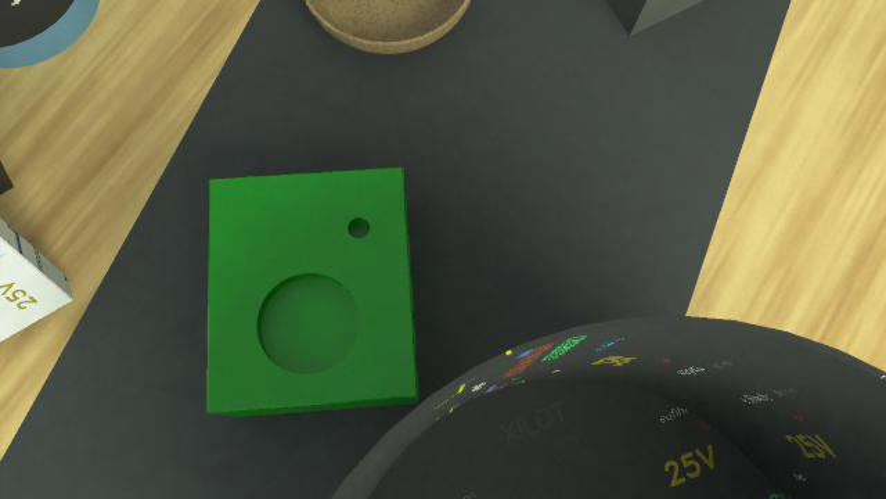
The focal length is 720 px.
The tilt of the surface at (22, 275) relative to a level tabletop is 65 degrees.
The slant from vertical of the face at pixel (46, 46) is 0 degrees.
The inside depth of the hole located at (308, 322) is 0.006 meters.
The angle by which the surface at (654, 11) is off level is 90 degrees.
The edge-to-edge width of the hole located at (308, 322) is 0.033 meters.
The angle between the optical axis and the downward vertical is 15 degrees.
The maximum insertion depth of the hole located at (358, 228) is 0.007 meters.
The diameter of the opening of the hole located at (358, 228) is 0.007 meters.
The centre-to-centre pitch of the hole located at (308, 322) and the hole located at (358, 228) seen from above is 0.036 meters.
